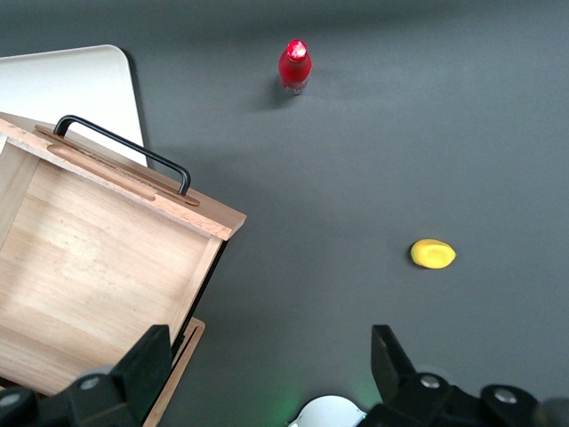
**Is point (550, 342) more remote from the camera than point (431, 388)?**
Yes

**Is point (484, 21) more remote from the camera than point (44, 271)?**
Yes

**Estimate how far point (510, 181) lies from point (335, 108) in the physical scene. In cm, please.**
Approximately 38.2 cm

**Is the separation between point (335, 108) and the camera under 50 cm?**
No

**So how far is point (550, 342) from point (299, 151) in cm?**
Approximately 68.6 cm

